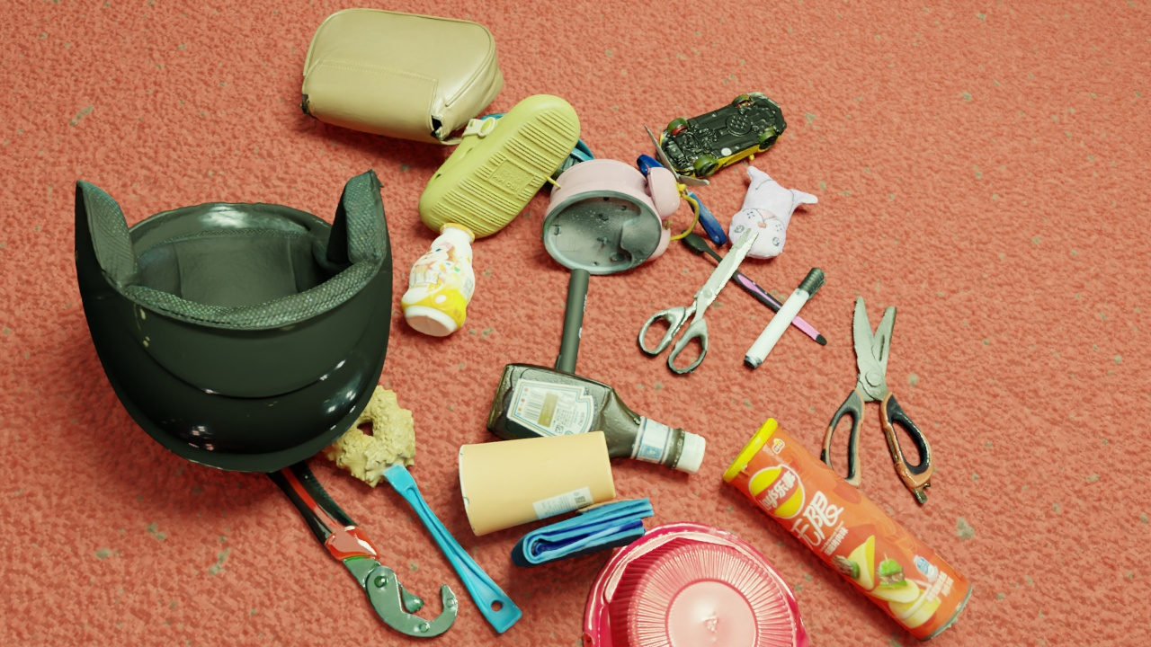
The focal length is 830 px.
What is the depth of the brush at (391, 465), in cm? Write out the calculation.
Edge pixels: (345, 432), (520, 615)
Physical size across the line of sight ~ 22.0 cm
Size in pixels = sqrt((520 - 345)**2 + (615 - 432)**2) = 253 px
Depth = focal length * physical size / size in pixels = 830 * 22.0 / 253 = 72.2 cm
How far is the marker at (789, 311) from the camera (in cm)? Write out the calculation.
Edge pixels: (822, 270), (747, 365)
Physical size across the line of sight ~ 12.3 cm
Size in pixels = sqrt((822 - 747)**2 + (365 - 270)**2) = 121 px
Depth = focal length * physical size / size in pixels = 830 * 12.3 / 121 = 84.4 cm
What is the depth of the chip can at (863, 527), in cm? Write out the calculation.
Edge pixels: (745, 445), (955, 620)
Physical size across the line of sight ~ 24.1 cm
Size in pixels = sqrt((955 - 745)**2 + (620 - 445)**2) = 273 px
Depth = focal length * physical size / size in pixels = 830 * 24.1 / 273 = 73.3 cm
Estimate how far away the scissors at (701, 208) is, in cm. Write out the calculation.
Edge pixels: (640, 155), (726, 240)
Physical size across the line of sight ~ 12.3 cm
Size in pixels = sqrt((726 - 640)**2 + (240 - 155)**2) = 121 px
Depth = focal length * physical size / size in pixels = 830 * 12.3 / 121 = 84.4 cm
